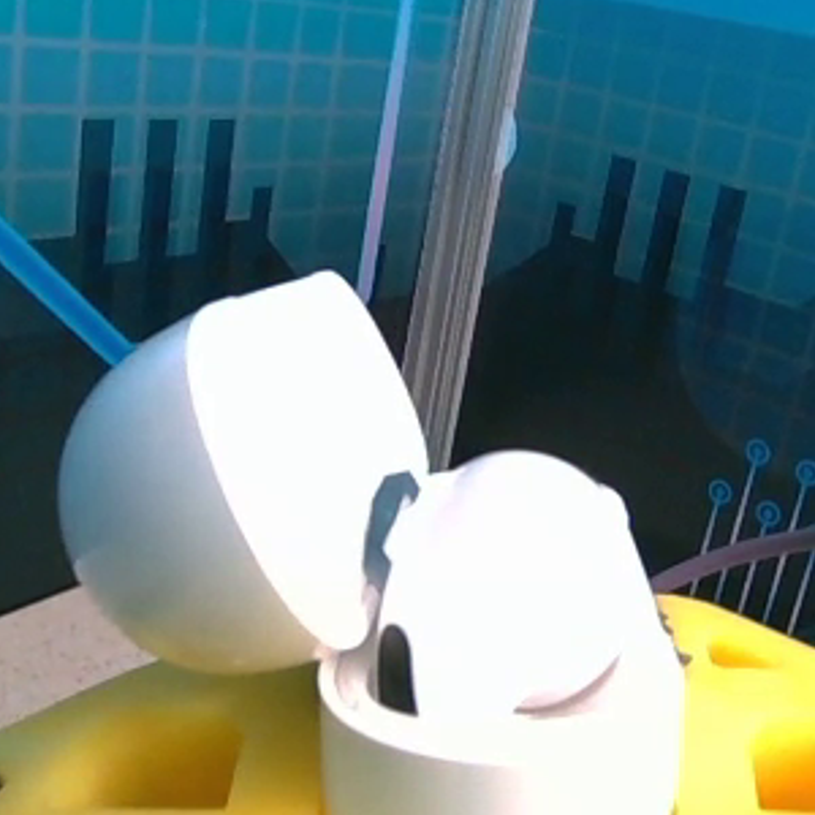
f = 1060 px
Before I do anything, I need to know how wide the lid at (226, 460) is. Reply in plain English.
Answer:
About 20 millimetres.
